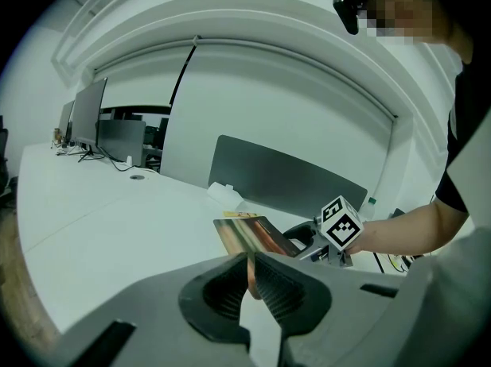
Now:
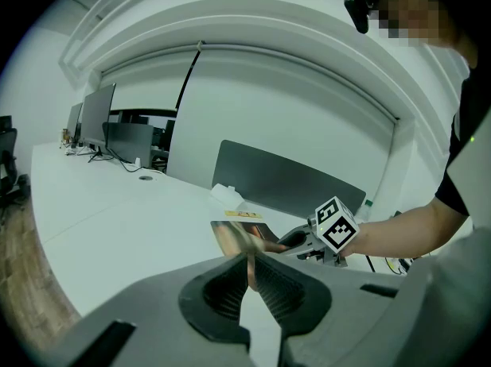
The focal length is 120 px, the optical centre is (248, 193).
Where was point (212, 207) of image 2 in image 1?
[209, 207]
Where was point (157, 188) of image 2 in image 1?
[150, 188]
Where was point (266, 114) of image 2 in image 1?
[264, 110]
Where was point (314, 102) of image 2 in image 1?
[314, 98]
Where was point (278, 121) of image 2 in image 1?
[277, 117]
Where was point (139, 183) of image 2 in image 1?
[131, 183]
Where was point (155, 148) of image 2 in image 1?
[149, 147]
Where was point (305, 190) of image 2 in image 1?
[306, 188]
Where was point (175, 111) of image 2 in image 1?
[169, 107]
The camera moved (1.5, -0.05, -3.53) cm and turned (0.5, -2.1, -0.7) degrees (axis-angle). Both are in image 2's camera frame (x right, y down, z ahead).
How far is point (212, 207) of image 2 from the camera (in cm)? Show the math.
In image 1: (209, 207)
Lens distortion: small
Without the rotation = (209, 207) rotated by (-0.5, 2.1, 0.7) degrees = (214, 207)
Shift in x = 214 - 212 = 2 px, too small to triangulate
Depth by eye ≈ 44.1 cm
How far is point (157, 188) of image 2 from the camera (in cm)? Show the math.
In image 1: (150, 188)
Lens distortion: too large to triangulate
Depth by eye ≈ 43.2 cm
